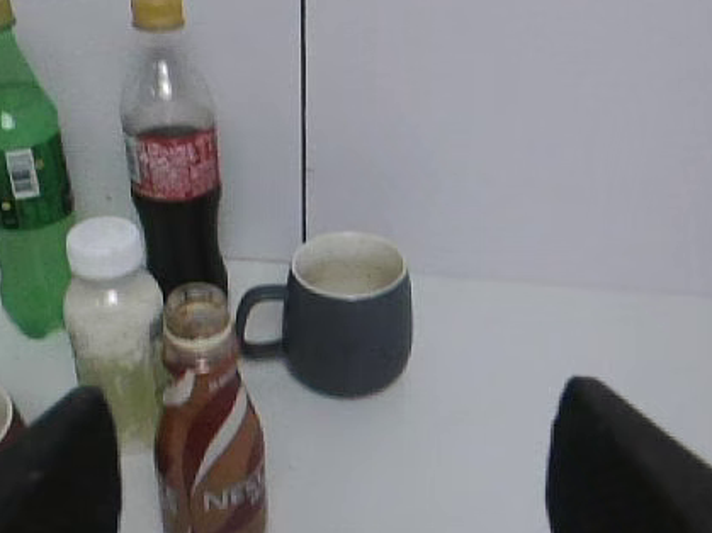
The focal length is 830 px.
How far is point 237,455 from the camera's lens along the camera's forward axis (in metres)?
0.41

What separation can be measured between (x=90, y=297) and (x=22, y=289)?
0.15m

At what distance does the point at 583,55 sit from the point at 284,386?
302 mm

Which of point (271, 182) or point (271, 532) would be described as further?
point (271, 182)

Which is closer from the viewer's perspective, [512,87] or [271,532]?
[271,532]

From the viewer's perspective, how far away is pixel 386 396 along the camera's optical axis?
55.7 centimetres

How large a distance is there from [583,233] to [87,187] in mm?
394

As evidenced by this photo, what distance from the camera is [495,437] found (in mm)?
529

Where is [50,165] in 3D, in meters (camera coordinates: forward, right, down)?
(0.543, -0.199, -0.066)

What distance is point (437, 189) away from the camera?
2.094ft

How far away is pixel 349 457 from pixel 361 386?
0.170 feet

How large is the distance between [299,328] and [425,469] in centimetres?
11.8

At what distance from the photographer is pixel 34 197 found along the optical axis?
544mm

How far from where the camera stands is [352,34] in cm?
57.8

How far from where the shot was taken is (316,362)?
1.767 ft

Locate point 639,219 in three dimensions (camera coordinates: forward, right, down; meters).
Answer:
(0.636, 0.214, -0.035)

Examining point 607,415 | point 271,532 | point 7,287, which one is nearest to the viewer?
point 607,415

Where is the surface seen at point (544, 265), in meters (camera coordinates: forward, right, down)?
(0.667, 0.150, -0.001)

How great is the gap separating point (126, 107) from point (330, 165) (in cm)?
16.6

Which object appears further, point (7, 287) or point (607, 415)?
point (7, 287)

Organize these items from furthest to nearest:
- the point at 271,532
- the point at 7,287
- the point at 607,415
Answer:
the point at 7,287 > the point at 271,532 > the point at 607,415

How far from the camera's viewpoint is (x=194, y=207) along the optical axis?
1.832 ft

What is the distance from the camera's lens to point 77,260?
0.45 metres
